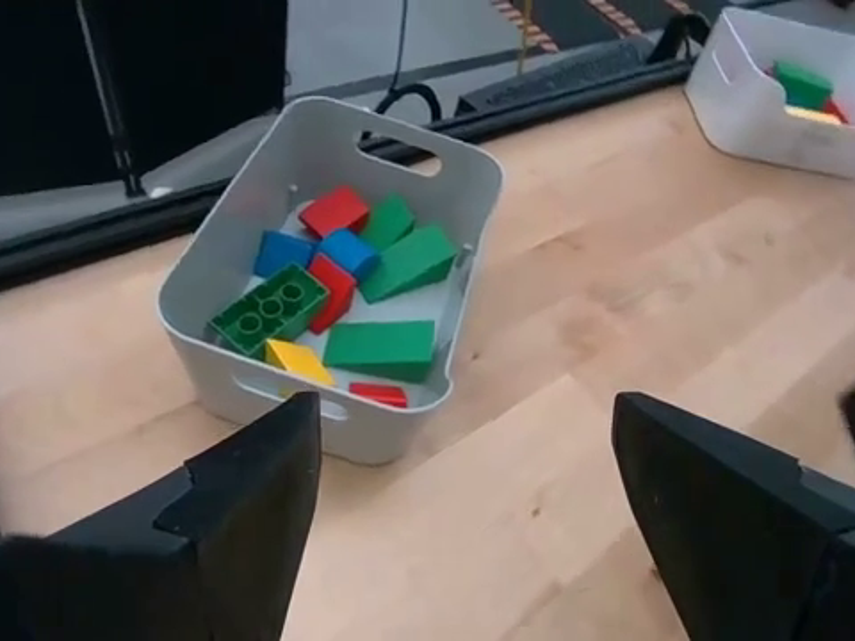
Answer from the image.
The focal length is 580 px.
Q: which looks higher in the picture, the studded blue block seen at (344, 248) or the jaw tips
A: the studded blue block seen at (344, 248)
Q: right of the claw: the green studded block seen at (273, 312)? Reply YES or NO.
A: NO
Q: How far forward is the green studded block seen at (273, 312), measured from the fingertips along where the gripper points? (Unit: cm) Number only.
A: 22.4
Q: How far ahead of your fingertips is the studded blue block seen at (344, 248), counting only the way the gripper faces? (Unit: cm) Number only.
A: 26.7
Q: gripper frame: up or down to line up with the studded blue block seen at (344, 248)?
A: down
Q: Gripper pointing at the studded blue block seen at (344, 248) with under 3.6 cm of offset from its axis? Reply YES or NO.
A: NO
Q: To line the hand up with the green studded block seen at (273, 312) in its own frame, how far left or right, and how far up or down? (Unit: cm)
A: 9.1 to the left / 5.2 down
